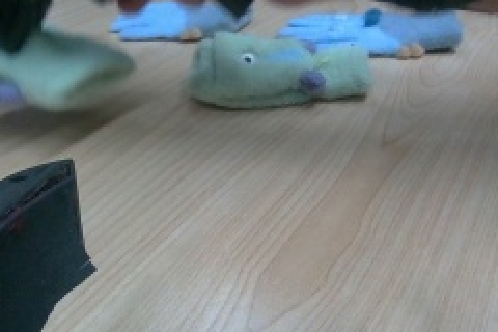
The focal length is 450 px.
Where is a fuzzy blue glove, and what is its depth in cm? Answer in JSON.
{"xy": [395, 34], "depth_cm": 33.3}
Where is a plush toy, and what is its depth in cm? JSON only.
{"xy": [252, 73], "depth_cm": 27.3}
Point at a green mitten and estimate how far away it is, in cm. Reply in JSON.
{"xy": [65, 69], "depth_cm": 23.5}
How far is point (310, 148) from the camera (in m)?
0.238
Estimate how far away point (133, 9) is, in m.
0.235
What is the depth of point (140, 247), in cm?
18.5
